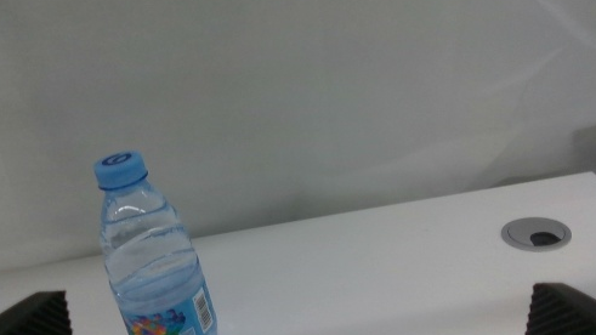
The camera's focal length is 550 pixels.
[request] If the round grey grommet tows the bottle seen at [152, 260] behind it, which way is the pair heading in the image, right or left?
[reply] Right
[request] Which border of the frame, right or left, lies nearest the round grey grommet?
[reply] Right
